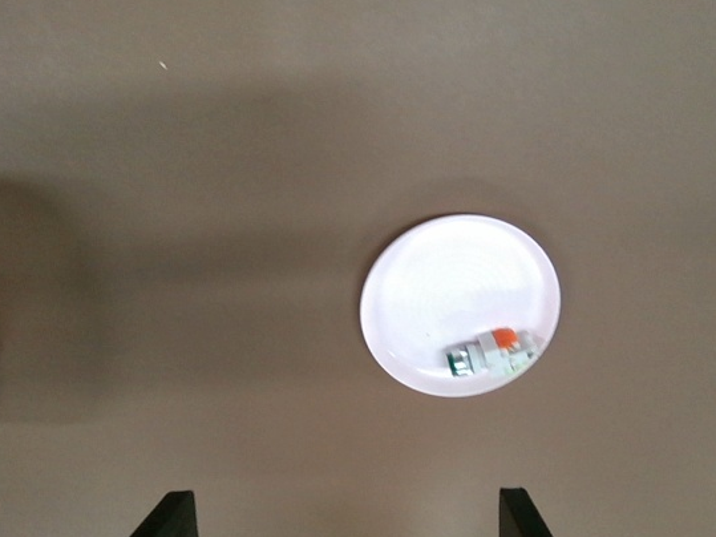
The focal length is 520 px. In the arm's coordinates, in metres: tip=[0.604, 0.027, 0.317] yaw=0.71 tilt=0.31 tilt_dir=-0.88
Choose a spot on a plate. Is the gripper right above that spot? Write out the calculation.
Plate: at (462, 277)
Spot straight below the gripper: (367, 230)
Error right in the picture ~ 0.088 m
Error up in the picture ~ -0.044 m
Picture right, in the arm's axes = (cos(yaw), sin(yaw)) = (cos(0.71), sin(0.71)) = (0.758, 0.652)
Picture up, in the arm's axes = (-sin(yaw), cos(yaw)) = (-0.652, 0.758)
Move = error right * picture right + error up * picture up = 0.088 * (0.758, 0.652) + (-0.044) * (-0.652, 0.758) = (0.095, 0.024) m
Goal = tip + move = (0.604, 0.027) + (0.095, 0.024) = (0.699, 0.051) m
Distance to move = sqrt(0.095**2 + 0.024**2) = 0.098 m
Lined up (within 0.02 m)? 0.098 >= 0.02, so no
